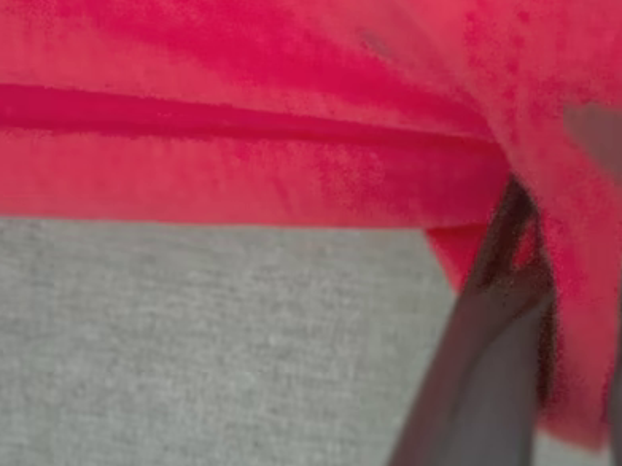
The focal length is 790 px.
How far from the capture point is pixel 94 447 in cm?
16.7

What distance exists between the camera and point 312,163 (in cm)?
13.1

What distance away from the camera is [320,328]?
145 mm

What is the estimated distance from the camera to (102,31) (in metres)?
0.134

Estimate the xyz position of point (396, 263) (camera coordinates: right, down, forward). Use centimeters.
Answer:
(1.4, 0.5, 13.7)

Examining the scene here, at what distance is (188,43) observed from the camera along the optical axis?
0.129 meters

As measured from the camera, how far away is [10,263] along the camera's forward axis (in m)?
0.158

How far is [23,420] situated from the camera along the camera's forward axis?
0.169 m

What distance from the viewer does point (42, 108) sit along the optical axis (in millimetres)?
141

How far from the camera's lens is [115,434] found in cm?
16.4

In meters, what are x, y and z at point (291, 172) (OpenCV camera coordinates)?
(-0.003, -0.010, 0.133)
